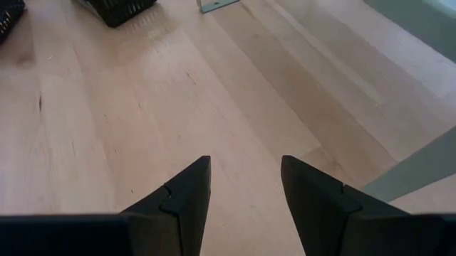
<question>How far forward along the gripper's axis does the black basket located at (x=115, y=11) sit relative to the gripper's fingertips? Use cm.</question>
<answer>Still 25.1 cm.</answer>
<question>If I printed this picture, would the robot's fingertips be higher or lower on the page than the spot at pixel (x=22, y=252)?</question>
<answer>In the picture, the robot's fingertips appear higher than the spot at pixel (x=22, y=252).</answer>
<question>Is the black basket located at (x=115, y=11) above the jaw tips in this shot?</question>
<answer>Yes.</answer>
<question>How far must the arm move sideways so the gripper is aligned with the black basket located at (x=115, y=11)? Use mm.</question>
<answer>That's 163 mm to the left.</answer>
